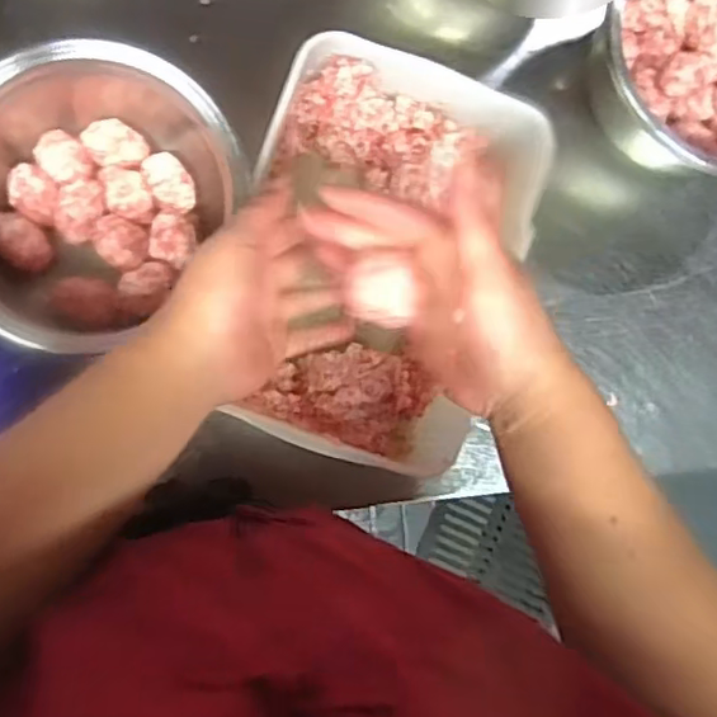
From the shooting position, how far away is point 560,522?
1.290 ft

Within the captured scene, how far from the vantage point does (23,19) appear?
1.914ft

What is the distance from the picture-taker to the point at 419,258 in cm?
42.9

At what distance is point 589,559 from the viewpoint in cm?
38.6

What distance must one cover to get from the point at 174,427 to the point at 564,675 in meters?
0.212

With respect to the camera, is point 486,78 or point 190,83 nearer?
point 190,83

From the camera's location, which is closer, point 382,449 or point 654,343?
point 382,449

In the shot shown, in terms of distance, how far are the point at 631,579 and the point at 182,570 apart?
21.2 centimetres

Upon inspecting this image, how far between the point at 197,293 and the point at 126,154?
9.24 inches

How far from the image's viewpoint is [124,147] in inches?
22.52

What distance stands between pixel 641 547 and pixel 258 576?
7.20 inches

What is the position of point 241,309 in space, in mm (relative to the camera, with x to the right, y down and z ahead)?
(-67, -28, 419)

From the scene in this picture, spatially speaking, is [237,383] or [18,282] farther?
[18,282]

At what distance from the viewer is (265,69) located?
614 millimetres

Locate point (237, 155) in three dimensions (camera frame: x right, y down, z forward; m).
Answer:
(-0.086, -0.142, 0.518)

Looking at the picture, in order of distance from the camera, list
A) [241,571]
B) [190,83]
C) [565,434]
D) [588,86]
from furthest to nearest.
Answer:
[588,86], [190,83], [565,434], [241,571]

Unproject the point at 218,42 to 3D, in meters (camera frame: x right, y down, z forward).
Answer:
(-0.118, -0.261, 0.611)

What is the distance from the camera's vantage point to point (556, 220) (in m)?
0.678

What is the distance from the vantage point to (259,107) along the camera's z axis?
1.949 ft

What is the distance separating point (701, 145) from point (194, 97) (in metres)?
0.448

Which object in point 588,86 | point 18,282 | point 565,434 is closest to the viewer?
point 565,434

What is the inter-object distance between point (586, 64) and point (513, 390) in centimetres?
39.9

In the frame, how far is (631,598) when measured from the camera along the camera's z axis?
37.6cm
